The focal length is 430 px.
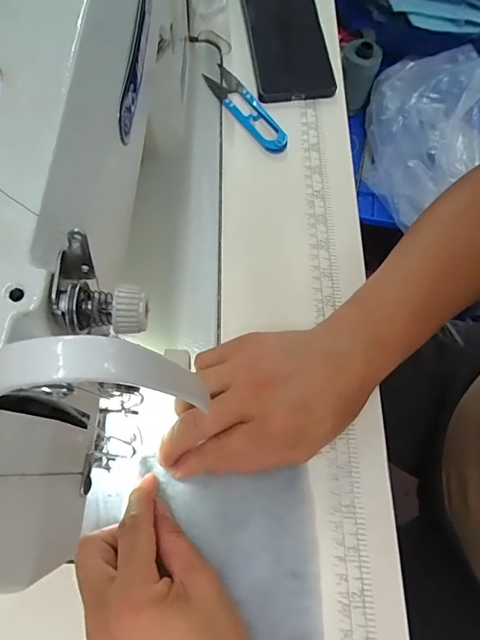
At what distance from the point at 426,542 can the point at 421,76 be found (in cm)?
64.0

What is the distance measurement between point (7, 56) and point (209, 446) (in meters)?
0.225

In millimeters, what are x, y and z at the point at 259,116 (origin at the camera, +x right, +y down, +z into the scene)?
(18, -195, 407)

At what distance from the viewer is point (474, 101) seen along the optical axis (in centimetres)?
62.1

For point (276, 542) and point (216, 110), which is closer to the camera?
point (276, 542)

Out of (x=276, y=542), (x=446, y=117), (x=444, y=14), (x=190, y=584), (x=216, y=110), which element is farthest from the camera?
(x=444, y=14)

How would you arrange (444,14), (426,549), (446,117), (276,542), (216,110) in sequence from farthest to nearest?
1. (444,14)
2. (446,117)
3. (426,549)
4. (216,110)
5. (276,542)

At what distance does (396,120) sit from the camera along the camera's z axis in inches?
25.43

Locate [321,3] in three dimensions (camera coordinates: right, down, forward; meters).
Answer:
(0.083, -0.328, 0.440)

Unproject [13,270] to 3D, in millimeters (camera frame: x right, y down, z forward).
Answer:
(-63, -14, 117)

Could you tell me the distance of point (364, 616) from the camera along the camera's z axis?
0.939 feet

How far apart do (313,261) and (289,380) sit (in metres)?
0.133

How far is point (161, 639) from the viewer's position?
21.6 centimetres

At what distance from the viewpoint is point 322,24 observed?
1.427 feet

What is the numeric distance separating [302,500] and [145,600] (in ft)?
0.371

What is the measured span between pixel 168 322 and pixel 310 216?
15.4cm

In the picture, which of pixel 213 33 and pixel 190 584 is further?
pixel 213 33

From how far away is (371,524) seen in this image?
1.766 ft

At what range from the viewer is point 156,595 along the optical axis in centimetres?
22.5

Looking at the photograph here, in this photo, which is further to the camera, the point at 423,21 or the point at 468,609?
the point at 423,21

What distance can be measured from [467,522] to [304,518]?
210 mm

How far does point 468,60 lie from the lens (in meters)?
0.656

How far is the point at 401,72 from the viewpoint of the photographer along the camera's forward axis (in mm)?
650
